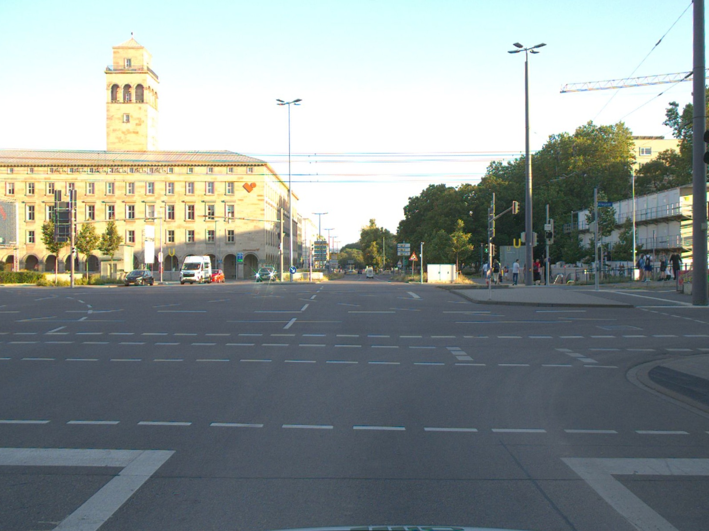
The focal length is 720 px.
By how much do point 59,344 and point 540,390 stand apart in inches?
387

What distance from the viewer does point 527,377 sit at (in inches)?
411

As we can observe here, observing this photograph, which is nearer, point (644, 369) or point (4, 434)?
point (4, 434)

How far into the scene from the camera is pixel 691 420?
7.64 metres

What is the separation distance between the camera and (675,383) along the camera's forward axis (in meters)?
9.92

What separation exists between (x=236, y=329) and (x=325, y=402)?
938 centimetres

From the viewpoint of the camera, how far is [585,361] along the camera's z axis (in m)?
12.1

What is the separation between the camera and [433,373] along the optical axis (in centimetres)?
1072

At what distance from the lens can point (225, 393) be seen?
896 centimetres

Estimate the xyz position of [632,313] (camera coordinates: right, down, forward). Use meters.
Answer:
(8.24, 1.36, 21.08)

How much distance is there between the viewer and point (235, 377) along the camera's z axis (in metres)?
10.2

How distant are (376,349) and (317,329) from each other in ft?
13.6

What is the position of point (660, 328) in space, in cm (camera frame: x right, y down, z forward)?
(737, 144, 1707)

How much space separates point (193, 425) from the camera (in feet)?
23.3

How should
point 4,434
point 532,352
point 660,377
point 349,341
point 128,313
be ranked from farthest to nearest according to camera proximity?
point 128,313
point 349,341
point 532,352
point 660,377
point 4,434

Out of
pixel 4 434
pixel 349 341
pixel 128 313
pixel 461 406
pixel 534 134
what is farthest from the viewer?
pixel 534 134

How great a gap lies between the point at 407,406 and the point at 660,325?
38.3ft

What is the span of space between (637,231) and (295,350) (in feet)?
231

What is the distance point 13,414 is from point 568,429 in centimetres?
574

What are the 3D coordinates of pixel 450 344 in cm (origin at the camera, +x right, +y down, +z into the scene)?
(194, 153, 1439)

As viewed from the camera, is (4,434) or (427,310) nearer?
(4,434)

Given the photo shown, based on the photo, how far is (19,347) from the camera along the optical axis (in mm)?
13875
